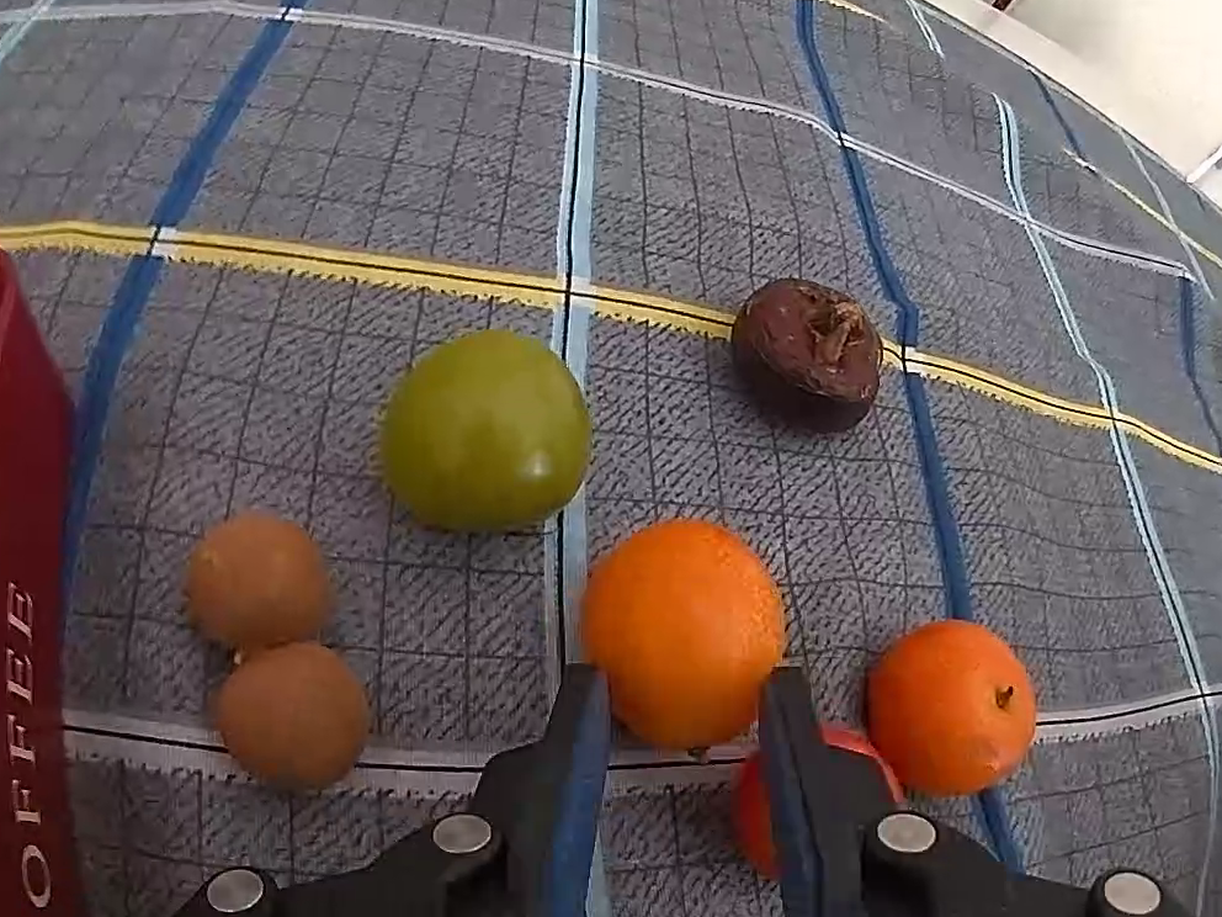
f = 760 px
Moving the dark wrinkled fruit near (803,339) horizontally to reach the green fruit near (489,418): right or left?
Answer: left
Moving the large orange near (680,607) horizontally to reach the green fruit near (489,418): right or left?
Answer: left
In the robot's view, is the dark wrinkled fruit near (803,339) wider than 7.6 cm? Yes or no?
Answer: no
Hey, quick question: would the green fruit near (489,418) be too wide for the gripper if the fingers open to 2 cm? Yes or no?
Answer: yes
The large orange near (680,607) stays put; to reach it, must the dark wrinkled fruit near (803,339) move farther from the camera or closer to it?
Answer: closer
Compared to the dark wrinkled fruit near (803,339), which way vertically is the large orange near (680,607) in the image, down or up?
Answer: down
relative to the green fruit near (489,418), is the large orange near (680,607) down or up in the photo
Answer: down
